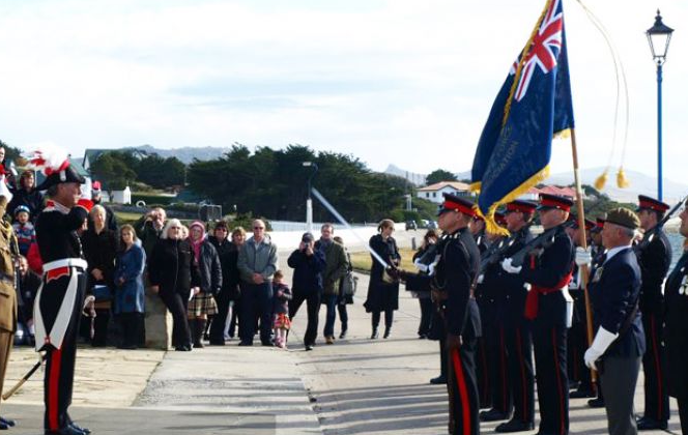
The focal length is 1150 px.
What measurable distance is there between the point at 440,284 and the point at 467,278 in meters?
0.34

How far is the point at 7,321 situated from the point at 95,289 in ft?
23.6

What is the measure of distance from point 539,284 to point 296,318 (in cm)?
1493

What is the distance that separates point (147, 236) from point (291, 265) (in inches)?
85.6

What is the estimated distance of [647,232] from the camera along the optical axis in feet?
33.5

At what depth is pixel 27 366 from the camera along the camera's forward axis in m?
12.9

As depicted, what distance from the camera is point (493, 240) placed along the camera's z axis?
12115mm

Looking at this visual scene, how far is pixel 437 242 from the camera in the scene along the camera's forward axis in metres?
9.17

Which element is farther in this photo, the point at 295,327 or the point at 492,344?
the point at 295,327

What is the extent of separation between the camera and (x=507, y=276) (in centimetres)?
1063

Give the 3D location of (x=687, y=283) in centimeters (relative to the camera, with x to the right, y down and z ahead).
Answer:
(202, 39, 672)

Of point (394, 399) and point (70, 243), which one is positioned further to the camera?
point (394, 399)

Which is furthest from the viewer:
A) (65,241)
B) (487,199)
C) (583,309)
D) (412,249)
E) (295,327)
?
(412,249)

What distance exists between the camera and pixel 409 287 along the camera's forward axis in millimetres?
9968

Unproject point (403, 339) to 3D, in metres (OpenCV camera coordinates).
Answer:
(0.99, 2.02, 19.01)

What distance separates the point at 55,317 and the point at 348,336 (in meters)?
11.2

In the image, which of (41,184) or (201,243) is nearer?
(41,184)

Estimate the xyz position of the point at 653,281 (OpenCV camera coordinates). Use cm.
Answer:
(272, 56, 1004)

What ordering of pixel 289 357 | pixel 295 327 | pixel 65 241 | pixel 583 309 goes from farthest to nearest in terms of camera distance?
1. pixel 295 327
2. pixel 289 357
3. pixel 583 309
4. pixel 65 241

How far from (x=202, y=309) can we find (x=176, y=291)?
3.44 ft

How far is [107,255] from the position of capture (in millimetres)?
15154

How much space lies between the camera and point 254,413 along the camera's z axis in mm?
10518

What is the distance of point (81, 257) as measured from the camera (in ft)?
30.0
